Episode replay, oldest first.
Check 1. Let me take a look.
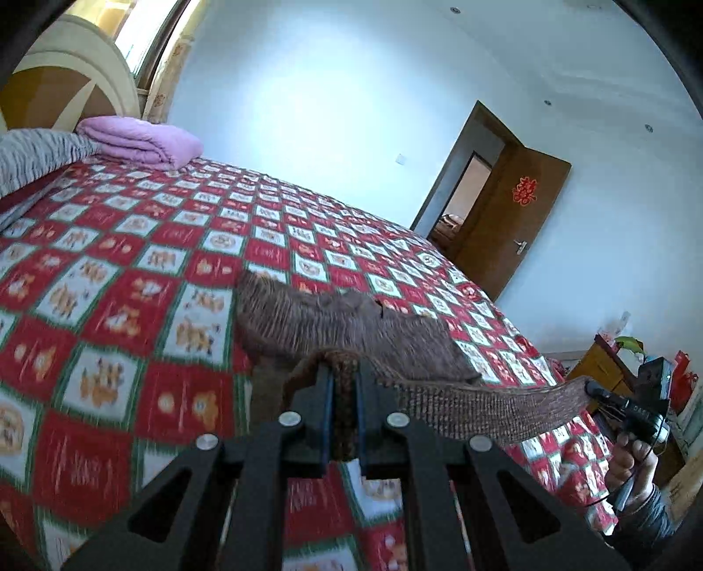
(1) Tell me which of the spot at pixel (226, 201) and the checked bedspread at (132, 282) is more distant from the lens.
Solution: spot at pixel (226, 201)
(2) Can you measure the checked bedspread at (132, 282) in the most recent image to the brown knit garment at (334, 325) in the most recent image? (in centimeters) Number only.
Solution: 32.1
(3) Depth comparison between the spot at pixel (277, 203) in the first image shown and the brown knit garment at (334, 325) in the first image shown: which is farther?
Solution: spot at pixel (277, 203) in the first image shown
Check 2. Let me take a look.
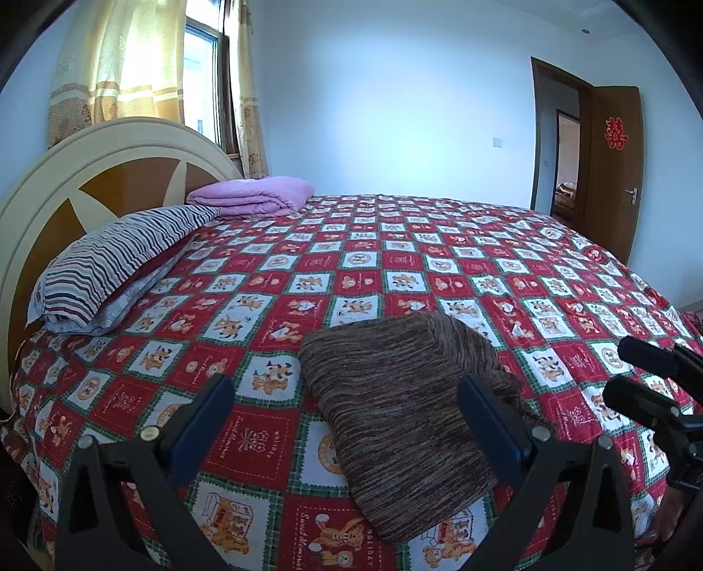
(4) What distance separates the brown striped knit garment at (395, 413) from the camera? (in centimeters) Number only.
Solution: 23.7
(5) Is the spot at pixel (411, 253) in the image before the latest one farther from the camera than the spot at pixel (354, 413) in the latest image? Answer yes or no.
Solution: yes
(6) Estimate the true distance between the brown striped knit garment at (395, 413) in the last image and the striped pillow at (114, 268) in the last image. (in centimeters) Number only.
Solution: 55.2
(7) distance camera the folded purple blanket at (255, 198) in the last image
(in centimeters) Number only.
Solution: 103.2
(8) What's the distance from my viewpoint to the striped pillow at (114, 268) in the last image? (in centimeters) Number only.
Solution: 38.8
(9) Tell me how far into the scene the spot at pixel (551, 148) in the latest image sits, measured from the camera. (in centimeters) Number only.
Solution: 287.1
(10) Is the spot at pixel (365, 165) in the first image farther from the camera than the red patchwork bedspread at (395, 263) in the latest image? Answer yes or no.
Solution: yes
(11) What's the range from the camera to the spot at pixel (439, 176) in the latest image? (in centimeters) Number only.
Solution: 208.5
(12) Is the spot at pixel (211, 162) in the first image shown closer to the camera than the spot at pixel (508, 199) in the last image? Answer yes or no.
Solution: yes
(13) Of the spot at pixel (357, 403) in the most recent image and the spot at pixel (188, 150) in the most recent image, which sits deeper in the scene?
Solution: spot at pixel (188, 150) in the most recent image
